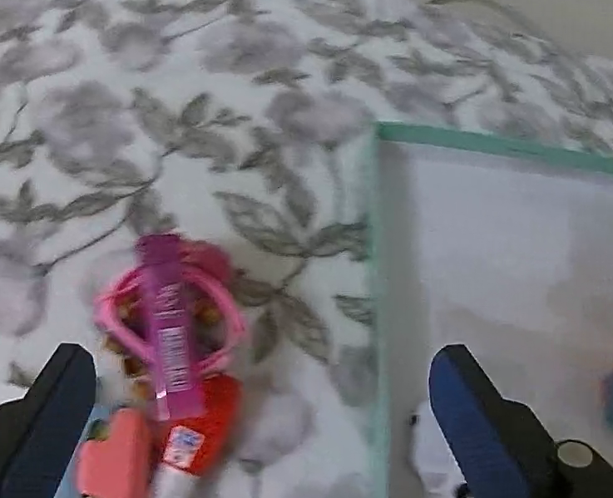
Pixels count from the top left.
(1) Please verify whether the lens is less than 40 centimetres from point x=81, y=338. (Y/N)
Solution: Y.
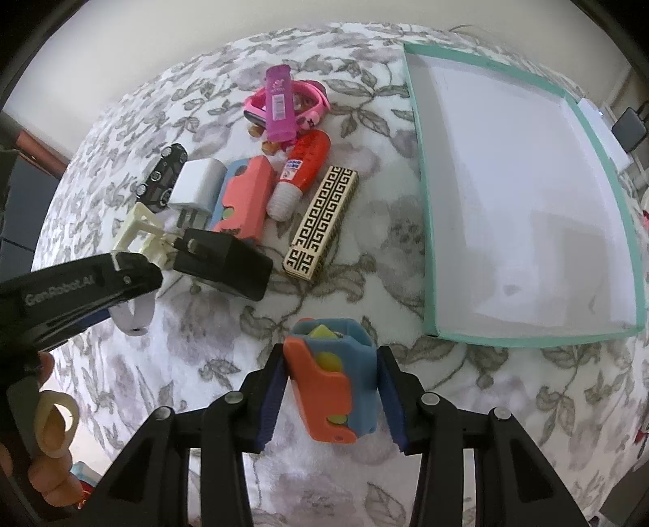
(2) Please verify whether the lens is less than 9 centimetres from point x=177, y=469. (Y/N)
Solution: Y.
